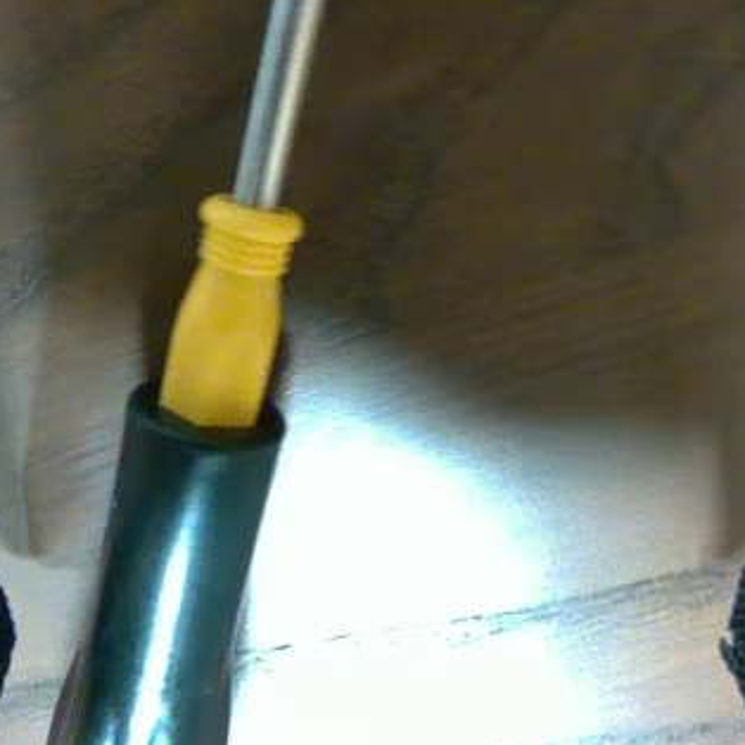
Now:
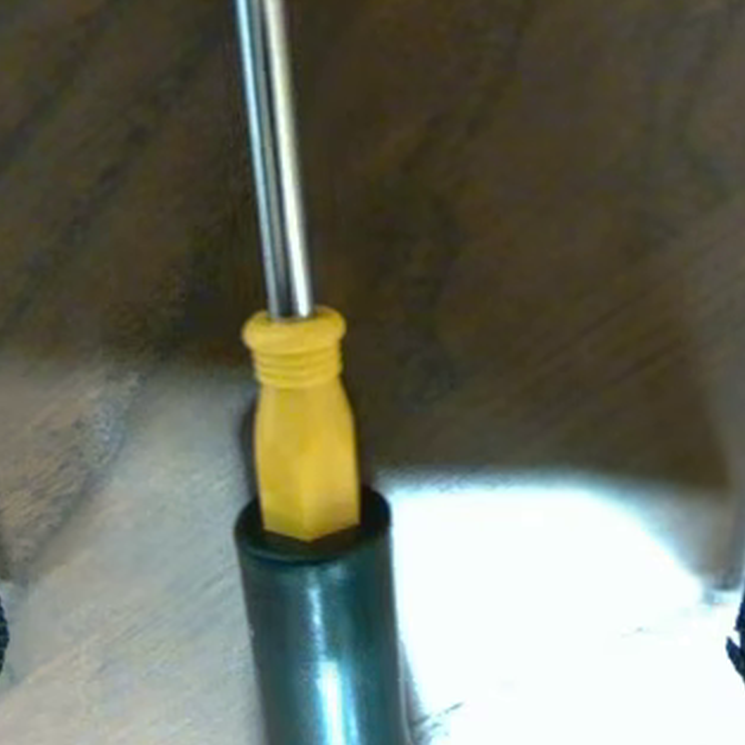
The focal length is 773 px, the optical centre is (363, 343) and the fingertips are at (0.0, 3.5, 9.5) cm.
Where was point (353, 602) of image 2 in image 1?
[226, 498]
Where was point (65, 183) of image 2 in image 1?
[70, 7]
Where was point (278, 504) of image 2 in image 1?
[182, 383]
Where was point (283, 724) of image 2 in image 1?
[116, 607]
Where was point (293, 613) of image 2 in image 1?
[164, 492]
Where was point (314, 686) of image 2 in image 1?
[160, 572]
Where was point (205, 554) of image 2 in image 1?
[86, 425]
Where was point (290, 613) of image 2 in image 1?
[162, 492]
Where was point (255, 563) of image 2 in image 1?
[140, 436]
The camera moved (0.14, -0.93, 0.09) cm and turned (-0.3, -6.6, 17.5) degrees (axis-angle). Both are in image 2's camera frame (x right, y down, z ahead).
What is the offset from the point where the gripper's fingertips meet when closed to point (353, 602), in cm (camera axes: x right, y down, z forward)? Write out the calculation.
Match in image 1: (226, 498)
Lens distortion: small
Corrected for the turn = (226, 498) rotated by (0.3, 6.6, -17.5) degrees = (367, 513)
Shift in y = 513 - 602 = -89 px
Pixels from centre = 513 - 343 = 170 px
Depth = (focal length * move down - pixels from centre * move ahead) / shift = (773 * (-0.93) - 170 * 0.09) / (-89) = (-718.89 - 15.3) / (-89) = -734.19 / (-89) = 8.2 cm
Right of the camera = (x - centre x) * depth / focal length = (353 - 363) * 8.2 / 773 = -0.1 cm
Down from the camera = (y - centre y) * depth / focal length = (602 - 343) * 8.2 / 773 = 2.7 cm
From the fingertips = (right, down, depth) - fingertips = (-0.1, 2.7, 8.2) - (0.0, 3.5, 9.5) = (-0.1, -0.8, -1.3) cm
If I closed now, would that point be between the fingertips? maybe
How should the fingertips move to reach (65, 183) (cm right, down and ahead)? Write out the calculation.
Match in image 1: (70, 7)
Lens distortion: small
Corrected for the turn = (70, 7) rotated by (0.3, 6.6, -17.5) degrees = (83, 103)
Shift in y = 103 - 183 = -80 px
Pixels from centre = 103 - 343 = -240 px
Depth = (focal length * move down - pixels from centre * move ahead) / shift = (773 * (-0.93) - (-240) * 0.09) / (-80) = (-718.89 - (-21.6)) / (-80) = -697.29 / (-80) = 8.7 cm
Right of the camera = (x - centre x) * depth / focal length = (65 - 363) * 8.7 / 773 = -3.4 cm
Down from the camera = (y - centre y) * depth / focal length = (183 - 343) * 8.7 / 773 = -1.8 cm
From the fingertips = (right, down, depth) - fingertips = (-3.4, -1.8, 8.7) - (0.0, 3.5, 9.5) = (-3.4, -5.3, -0.8) cm
If I closed now, would that point be between the fingertips? no
